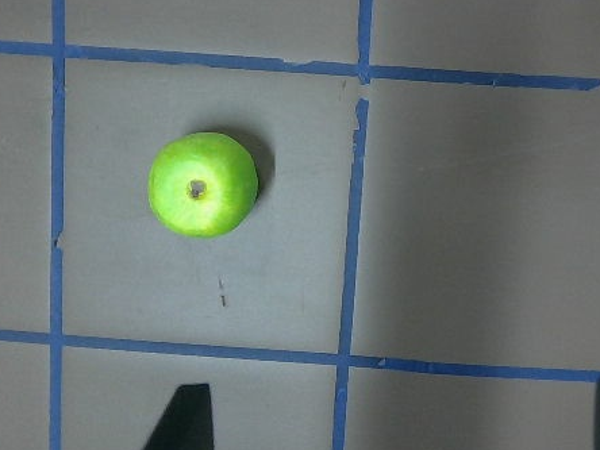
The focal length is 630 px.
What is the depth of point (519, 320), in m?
0.51
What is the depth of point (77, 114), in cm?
49.5
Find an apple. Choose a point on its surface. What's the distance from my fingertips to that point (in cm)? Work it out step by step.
Where the fingertips would meet: pixel (399, 393), depth ~ 16.0 cm
Apple: pixel (204, 173), depth ~ 43.1 cm
Forward = object depth - fingertip depth = 43.1 - 16.0 = 27.1 cm
Right of the fingertips ~ -11.3 cm
Down from the fingertips ~ -5.4 cm
Total distance = sqrt(forward**2 + right**2 + down**2) = sqrt(27.1**2 + (-11.3)**2 + (-5.4)**2) = 29.9 cm
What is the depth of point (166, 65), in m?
0.49
